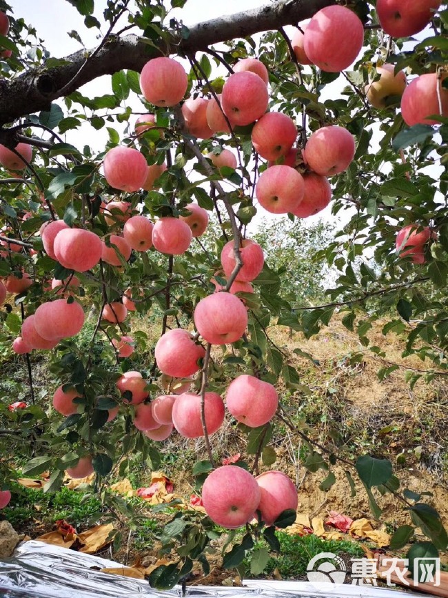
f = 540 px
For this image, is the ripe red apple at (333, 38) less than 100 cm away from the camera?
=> Yes
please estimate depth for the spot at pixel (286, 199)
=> 73.2 cm
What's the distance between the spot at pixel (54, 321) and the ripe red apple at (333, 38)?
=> 59.9 cm
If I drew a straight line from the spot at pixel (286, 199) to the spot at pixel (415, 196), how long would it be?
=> 21.2 cm
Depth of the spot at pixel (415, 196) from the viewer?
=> 80.2 cm
